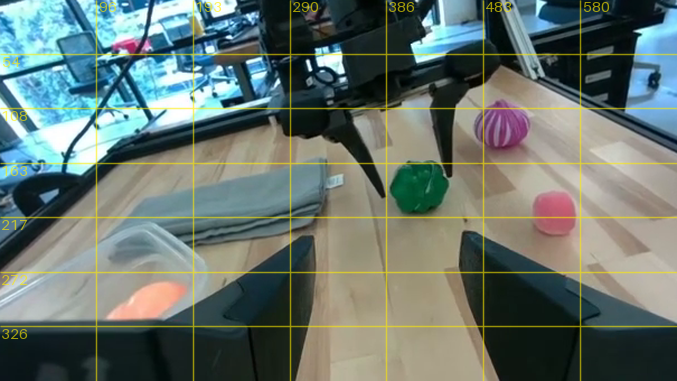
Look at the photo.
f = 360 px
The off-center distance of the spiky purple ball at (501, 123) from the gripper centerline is 14.5cm right.
